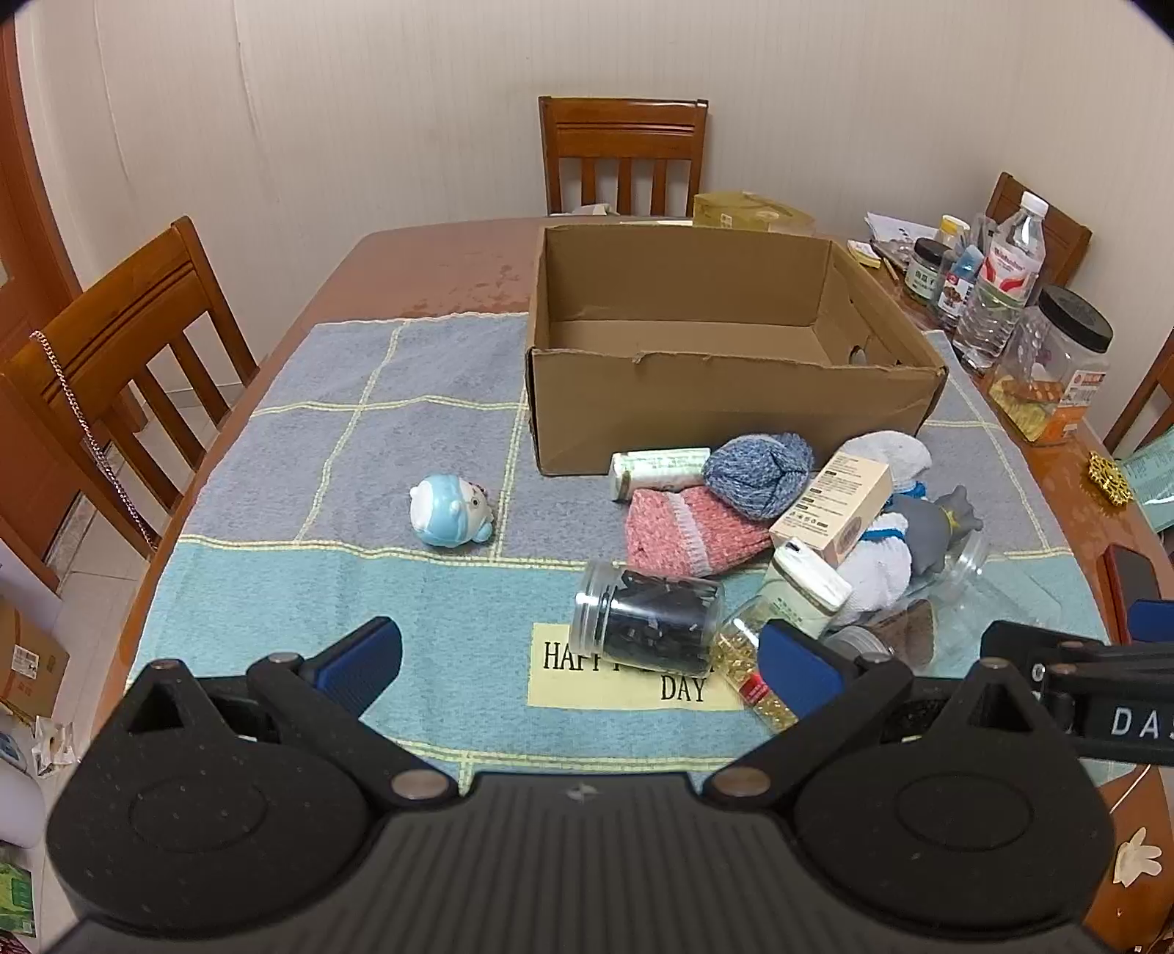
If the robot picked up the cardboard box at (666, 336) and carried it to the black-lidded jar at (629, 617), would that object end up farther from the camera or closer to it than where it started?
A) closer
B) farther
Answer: A
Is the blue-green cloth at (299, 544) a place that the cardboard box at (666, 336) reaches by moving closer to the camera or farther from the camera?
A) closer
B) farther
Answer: A
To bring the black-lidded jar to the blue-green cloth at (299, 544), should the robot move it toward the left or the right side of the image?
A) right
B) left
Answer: B
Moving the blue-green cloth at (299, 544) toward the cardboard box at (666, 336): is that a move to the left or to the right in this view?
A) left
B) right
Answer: B
